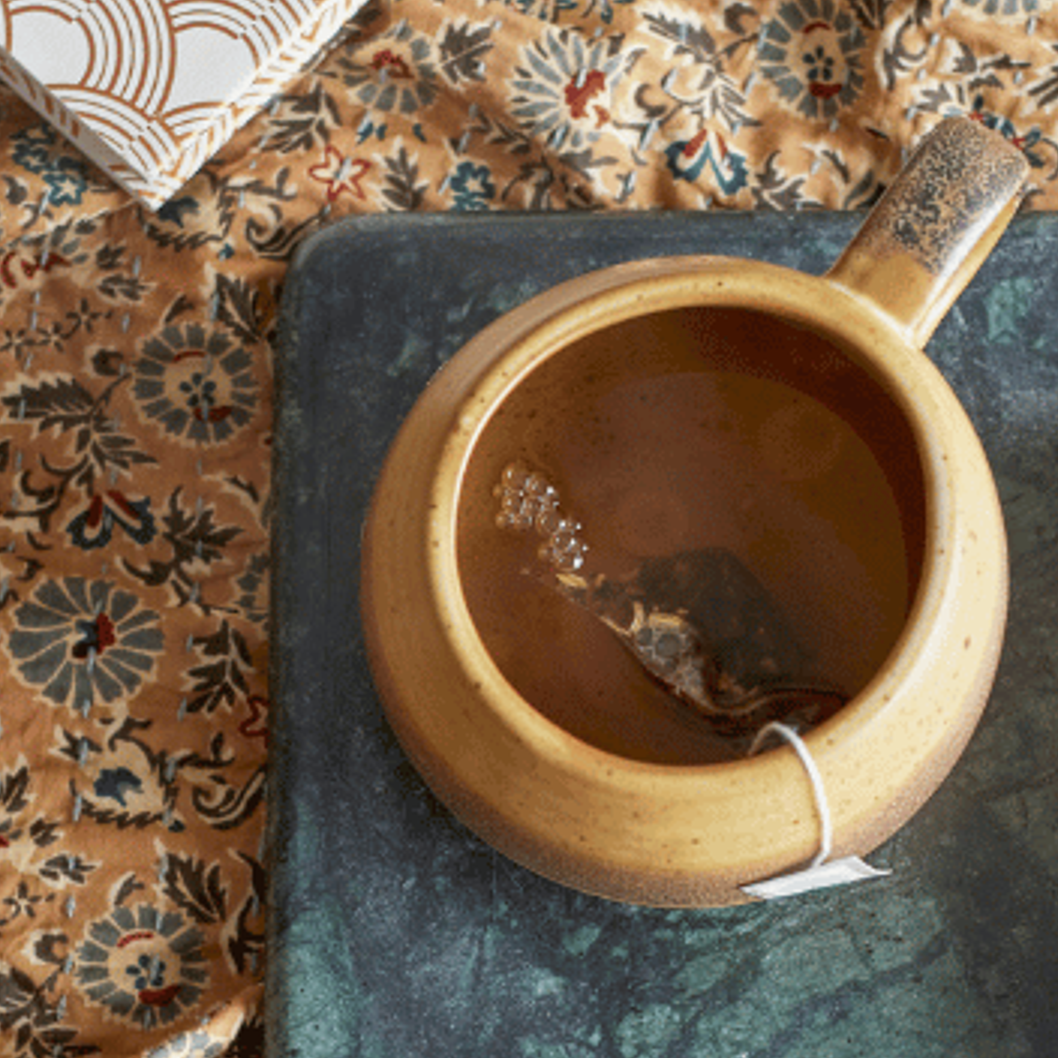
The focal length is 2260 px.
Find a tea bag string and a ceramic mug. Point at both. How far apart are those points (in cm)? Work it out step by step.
Tea bag string: at (816, 782), depth ~ 34.4 cm
Ceramic mug: at (849, 746), depth ~ 34.4 cm
Gap across the image ~ 0.7 cm
Depth gap = 34.4 - 34.4 = 0.0 cm
Straight-line distance = sqrt(gap across the image**2 + depth gap**2) = sqrt(0.7**2 + 0.0**2) = 0.7 cm
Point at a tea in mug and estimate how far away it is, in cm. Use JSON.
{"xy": [692, 530], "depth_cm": 38.8}
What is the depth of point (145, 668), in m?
0.459
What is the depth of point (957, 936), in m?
0.414
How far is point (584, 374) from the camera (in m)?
0.370
